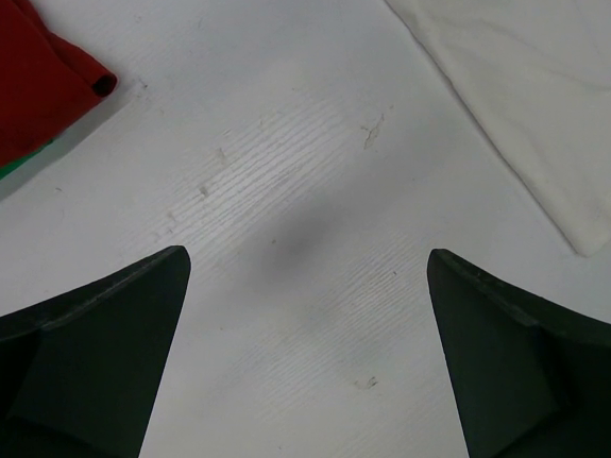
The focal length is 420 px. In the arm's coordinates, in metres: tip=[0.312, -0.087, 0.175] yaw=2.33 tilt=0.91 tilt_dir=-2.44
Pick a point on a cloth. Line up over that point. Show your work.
Cloth: pixel (547, 38)
Where the gripper would land: (299, 237)
Error right in the picture ≈ 0.186 m
Error up in the picture ≈ 0.151 m
Picture right, in the arm's axes = (cos(yaw), sin(yaw)) = (cos(2.33), sin(2.33)) = (-0.688, 0.725)
Picture up, in the arm's axes = (-sin(yaw), cos(yaw)) = (-0.725, -0.688)
Move = error right * picture right + error up * picture up = 0.186 * (-0.688, 0.725) + 0.151 * (-0.725, -0.688) = (-0.237, 0.031) m
Target = tip + move = (0.312, -0.087) + (-0.237, 0.031) = (0.075, -0.056) m
Length of the move = sqrt((-0.237)^2 + 0.031^2) = 0.239 m
Already lined up (within 0.02 m)? 0.239 >= 0.02, so no
